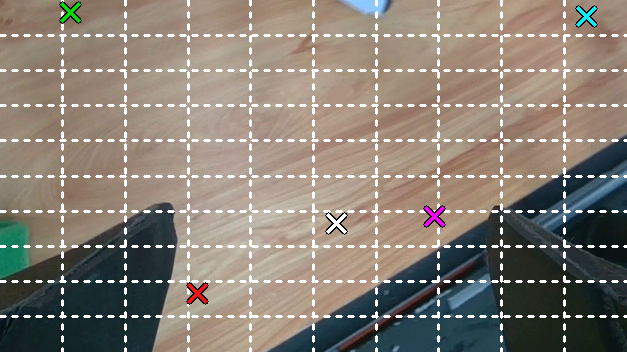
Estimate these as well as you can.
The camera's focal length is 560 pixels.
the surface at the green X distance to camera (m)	0.332
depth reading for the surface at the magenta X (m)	0.482
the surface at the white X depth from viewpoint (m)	0.436
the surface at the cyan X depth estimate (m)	0.551
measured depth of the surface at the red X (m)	0.389
